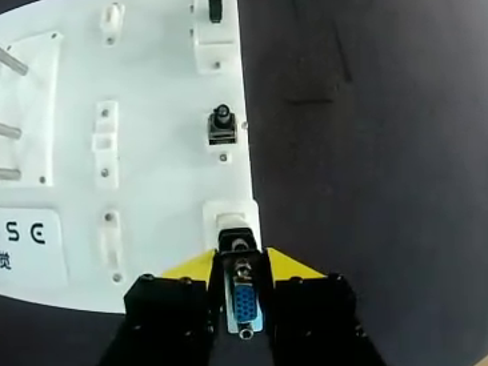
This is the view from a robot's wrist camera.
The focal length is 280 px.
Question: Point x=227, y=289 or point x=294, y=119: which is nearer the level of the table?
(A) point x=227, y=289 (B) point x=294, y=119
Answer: B

